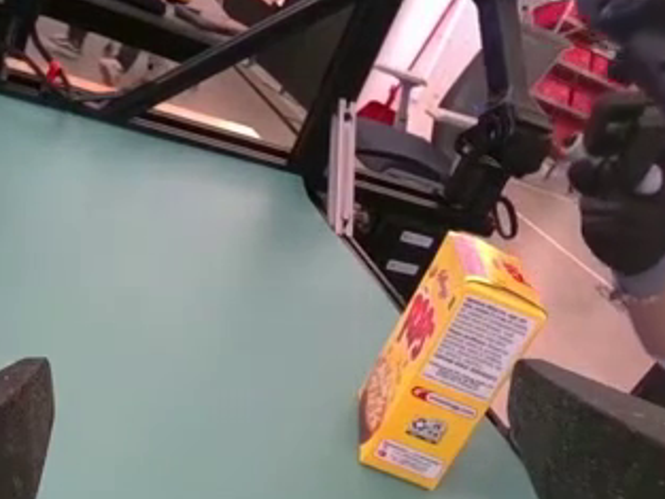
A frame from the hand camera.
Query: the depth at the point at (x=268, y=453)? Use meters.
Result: 0.35 m
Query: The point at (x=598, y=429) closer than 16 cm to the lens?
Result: yep
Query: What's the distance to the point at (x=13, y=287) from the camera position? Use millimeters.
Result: 376 mm
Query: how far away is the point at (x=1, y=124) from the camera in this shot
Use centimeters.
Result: 57 cm
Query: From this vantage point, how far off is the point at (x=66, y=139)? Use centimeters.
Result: 60 cm
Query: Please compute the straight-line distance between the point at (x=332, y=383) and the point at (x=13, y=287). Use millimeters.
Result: 205 mm
